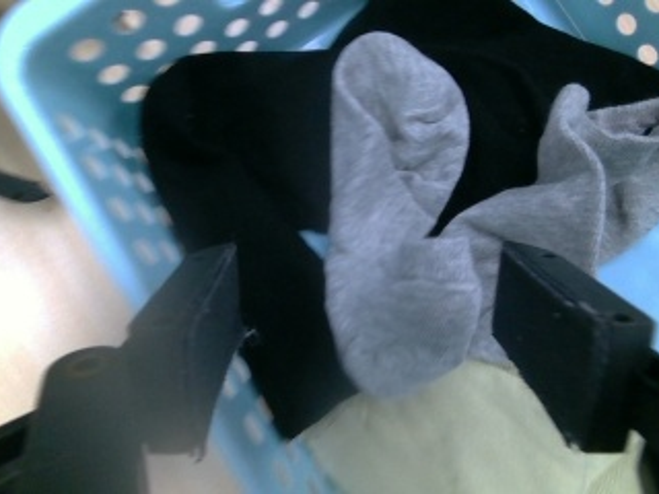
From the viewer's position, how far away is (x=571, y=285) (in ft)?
0.26

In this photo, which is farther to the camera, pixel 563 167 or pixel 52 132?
pixel 563 167

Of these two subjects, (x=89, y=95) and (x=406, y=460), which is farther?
(x=406, y=460)

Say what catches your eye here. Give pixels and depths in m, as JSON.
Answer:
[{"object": "grey sock", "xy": [394, 256], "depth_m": 0.165}, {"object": "pale yellow cloth", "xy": [425, 441], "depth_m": 0.189}, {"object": "black garment", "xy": [231, 132], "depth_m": 0.191}]

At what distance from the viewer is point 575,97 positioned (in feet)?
0.57

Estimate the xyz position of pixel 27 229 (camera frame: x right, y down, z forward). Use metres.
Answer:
(-0.137, -0.008, 0.201)

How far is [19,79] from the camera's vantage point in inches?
4.70

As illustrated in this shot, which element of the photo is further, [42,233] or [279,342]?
[42,233]

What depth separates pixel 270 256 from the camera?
17.7 centimetres

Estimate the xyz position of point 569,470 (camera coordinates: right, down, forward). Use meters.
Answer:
(0.100, 0.093, 0.186)

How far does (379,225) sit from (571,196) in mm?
69

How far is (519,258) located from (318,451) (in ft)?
0.46

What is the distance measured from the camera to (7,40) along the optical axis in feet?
0.39

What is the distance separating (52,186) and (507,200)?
0.20 metres

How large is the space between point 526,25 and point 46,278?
240mm

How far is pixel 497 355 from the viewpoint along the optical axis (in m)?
0.18

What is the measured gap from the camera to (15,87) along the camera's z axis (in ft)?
0.39

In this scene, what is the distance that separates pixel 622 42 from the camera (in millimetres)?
190
